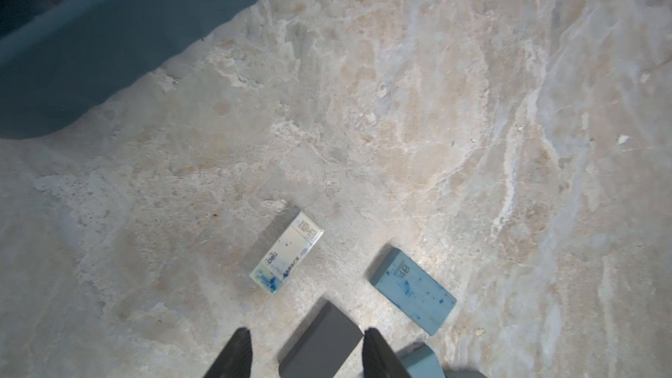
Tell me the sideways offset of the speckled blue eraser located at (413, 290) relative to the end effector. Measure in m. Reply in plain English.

The lateral move that lines the hand up with the speckled blue eraser located at (413, 290) is 0.059 metres right.

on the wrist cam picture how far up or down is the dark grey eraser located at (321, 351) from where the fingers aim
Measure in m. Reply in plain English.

In the tool frame, the up-or-down offset from the tool line to the dark grey eraser located at (321, 351) is 0.052 metres down.

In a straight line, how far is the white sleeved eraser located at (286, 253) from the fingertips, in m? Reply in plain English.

From the fingertips, the distance to the white sleeved eraser located at (286, 253) comes to 0.050 metres.

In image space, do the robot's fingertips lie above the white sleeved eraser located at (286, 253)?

No.

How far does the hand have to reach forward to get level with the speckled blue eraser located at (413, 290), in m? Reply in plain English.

The fingertips would draw level with the speckled blue eraser located at (413, 290) after a forward move of 0.047 metres.

